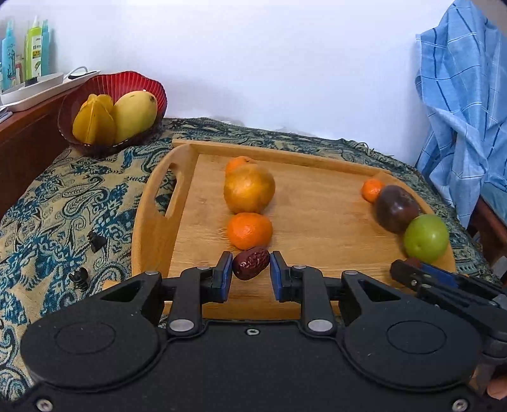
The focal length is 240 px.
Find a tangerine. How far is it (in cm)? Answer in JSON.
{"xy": [249, 230], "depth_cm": 19.1}
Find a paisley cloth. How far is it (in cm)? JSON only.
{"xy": [80, 195], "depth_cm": 23.9}
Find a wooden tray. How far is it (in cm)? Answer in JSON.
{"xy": [324, 226], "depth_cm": 25.4}
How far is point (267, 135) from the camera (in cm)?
49.4
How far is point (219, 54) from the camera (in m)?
0.49
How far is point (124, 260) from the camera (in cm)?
18.0
